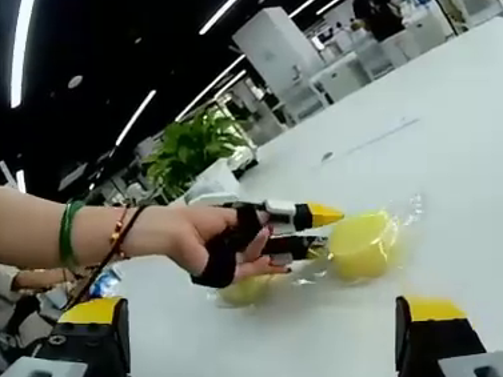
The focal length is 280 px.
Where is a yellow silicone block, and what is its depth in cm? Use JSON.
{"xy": [363, 241], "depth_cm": 26.2}
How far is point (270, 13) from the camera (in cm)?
550.2
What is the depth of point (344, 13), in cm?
555.0
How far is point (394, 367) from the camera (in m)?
0.16
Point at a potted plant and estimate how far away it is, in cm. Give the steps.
Location: (203, 139)
Edge pixels: (149, 179), (230, 117)
Size in the image = sqrt((230 - 149)^2 + (179 - 117)^2) = 102 px
Physical size ≈ 37.1 cm
Distance from the camera = focal length * physical size / size in the image = 280 * 37.1 / 102 = 101.8 cm
